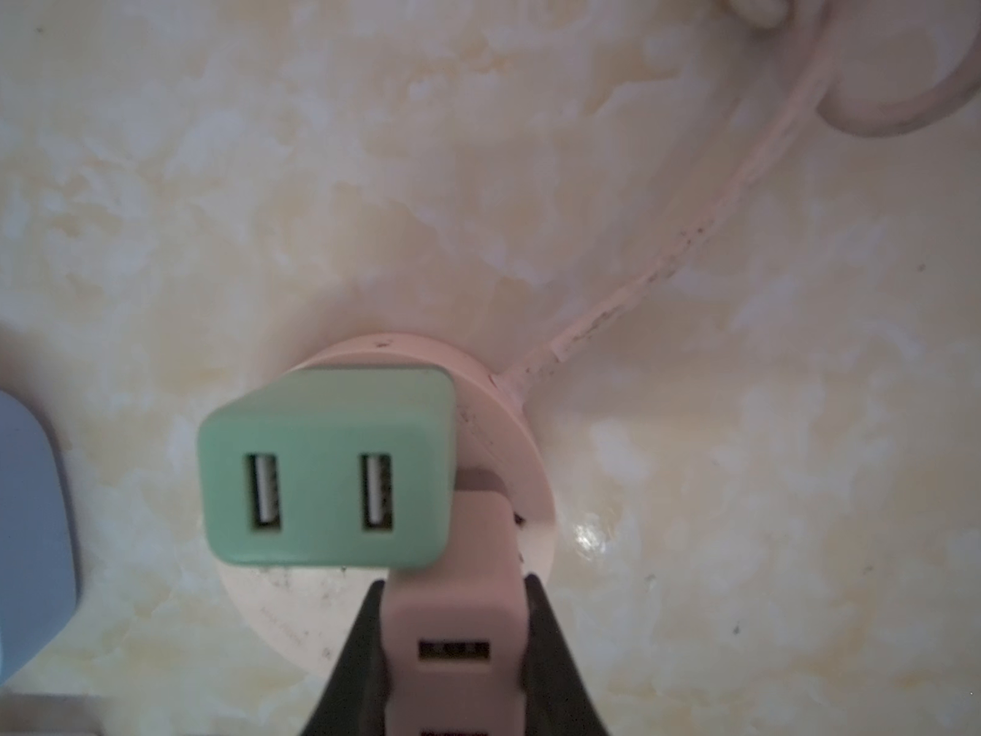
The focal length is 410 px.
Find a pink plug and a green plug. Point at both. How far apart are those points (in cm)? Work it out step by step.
Pink plug: pixel (452, 636), depth ≈ 6.9 cm
Green plug: pixel (325, 471), depth ≈ 6.8 cm
Difference across the image ≈ 3.4 cm
Depth difference = 6.9 - 6.8 = 0.1 cm
Total distance = √(difference across the image² + depth difference²) = √(3.4² + 0.1²) = 3.4 cm
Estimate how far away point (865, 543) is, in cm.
13.0
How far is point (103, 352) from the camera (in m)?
0.12
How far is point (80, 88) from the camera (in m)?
0.10
